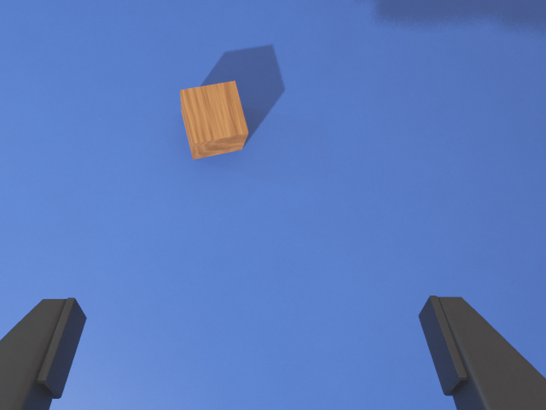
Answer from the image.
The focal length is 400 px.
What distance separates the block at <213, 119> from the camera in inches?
roughly 11.6 inches
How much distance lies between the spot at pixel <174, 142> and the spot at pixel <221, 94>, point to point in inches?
roughly 2.4 inches
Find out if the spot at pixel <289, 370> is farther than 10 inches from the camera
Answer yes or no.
yes
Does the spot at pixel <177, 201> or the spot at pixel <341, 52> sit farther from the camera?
the spot at pixel <341, 52>
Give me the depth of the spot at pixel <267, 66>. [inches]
roughly 14.1 inches
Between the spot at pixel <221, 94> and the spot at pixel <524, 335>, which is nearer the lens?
the spot at pixel <221, 94>
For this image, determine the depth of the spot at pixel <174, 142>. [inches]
roughly 13.0 inches
